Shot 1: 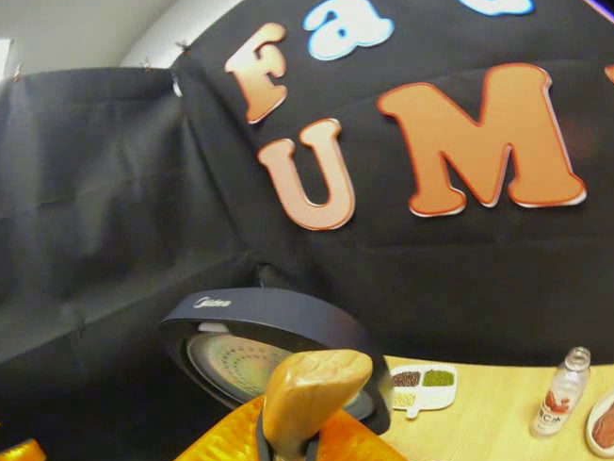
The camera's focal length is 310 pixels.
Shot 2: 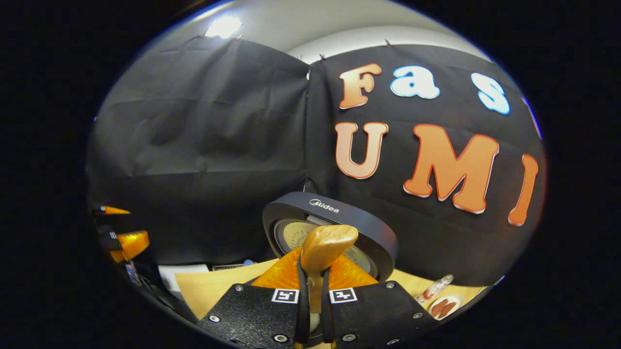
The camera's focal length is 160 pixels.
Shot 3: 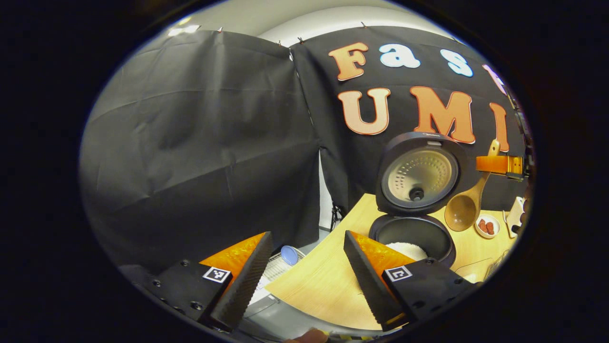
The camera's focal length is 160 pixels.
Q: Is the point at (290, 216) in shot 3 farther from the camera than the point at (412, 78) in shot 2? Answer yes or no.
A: Yes
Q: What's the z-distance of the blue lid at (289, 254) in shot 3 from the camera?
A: 117.1 centimetres
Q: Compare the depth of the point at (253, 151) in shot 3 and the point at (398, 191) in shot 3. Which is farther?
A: The point at (253, 151) in shot 3
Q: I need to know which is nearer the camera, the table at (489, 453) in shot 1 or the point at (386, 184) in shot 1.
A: The table at (489, 453) in shot 1
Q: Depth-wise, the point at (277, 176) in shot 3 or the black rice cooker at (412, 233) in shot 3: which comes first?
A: The black rice cooker at (412, 233) in shot 3
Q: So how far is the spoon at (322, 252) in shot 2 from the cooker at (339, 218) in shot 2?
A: 5.4 centimetres
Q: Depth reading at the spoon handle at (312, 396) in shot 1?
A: 8.5 centimetres
